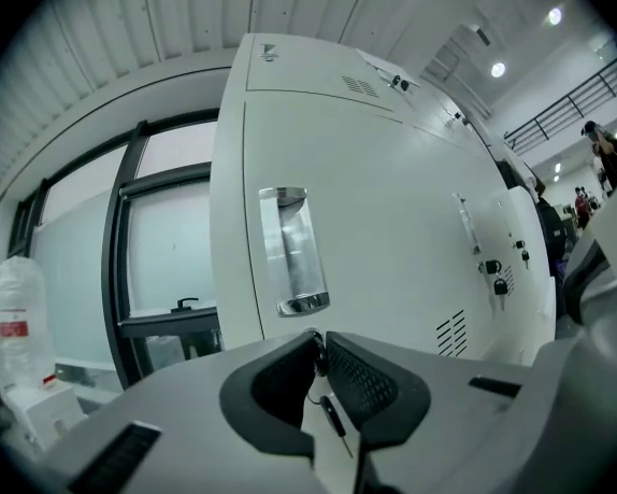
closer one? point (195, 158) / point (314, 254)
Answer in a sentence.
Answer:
Point (314, 254) is in front.
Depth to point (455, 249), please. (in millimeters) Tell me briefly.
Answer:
Looks like 181 millimeters.
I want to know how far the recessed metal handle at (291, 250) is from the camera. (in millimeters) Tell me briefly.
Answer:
Looks like 134 millimeters.
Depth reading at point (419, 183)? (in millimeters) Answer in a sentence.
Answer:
It's about 193 millimeters away.
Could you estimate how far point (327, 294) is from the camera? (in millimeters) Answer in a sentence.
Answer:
I'd say 131 millimeters.
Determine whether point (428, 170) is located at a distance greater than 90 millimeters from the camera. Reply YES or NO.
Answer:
YES
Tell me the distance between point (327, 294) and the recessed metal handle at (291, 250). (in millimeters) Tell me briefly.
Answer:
47 millimeters or so.
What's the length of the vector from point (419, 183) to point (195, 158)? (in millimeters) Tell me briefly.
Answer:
Roughly 1333 millimeters.
